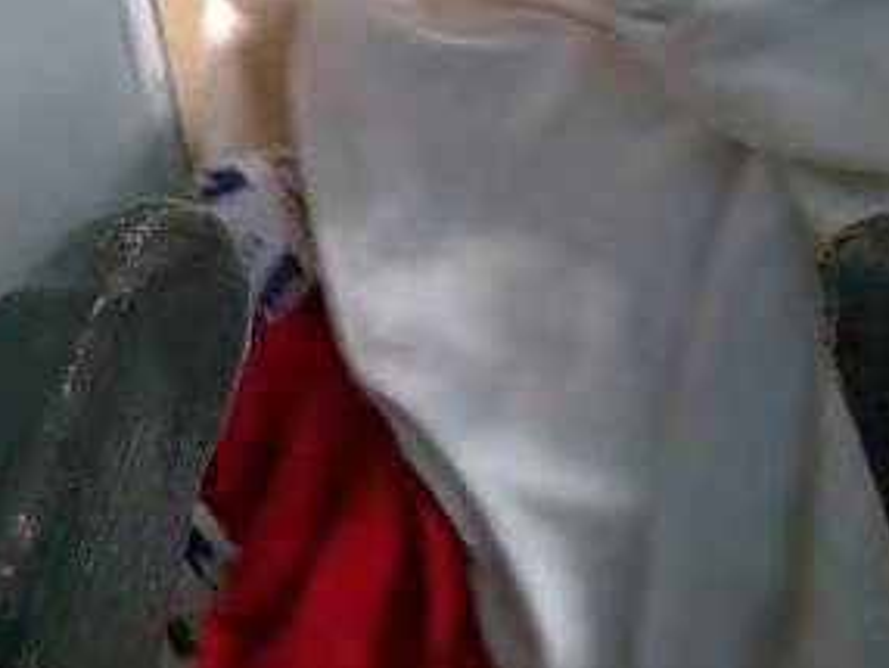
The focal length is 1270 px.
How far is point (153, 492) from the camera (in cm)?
8.2
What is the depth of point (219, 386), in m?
0.100
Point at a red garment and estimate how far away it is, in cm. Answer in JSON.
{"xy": [340, 613], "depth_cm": 26.4}
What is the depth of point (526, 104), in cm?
30.8
